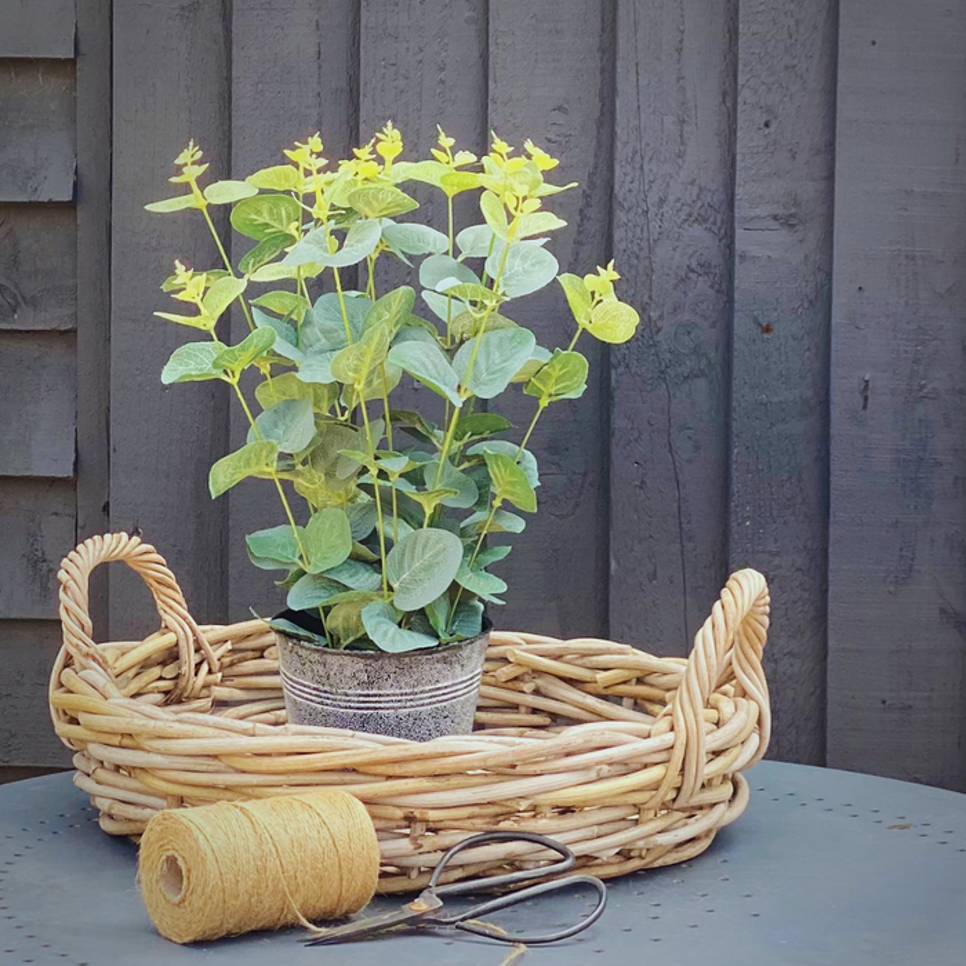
viewer distance to the spot at (520,262) - 1.35 m
the wicker basket tray at (420,799) ↔ the metal scissors at (468,918) distance - 0.08 m
viewer distance to the galvanized metal pot at (384,689) - 1.35 m
Euclidean the artificial eucalyptus plant at (363,351)–the ball of twine at (257,864) - 0.33 m
the basket handle at (719,669) camera range - 1.31 m
camera depth of the ball of twine at (257,864) - 1.17 m
the basket handle at (719,669)–the galvanized metal pot at (384,689) distance - 0.23 m
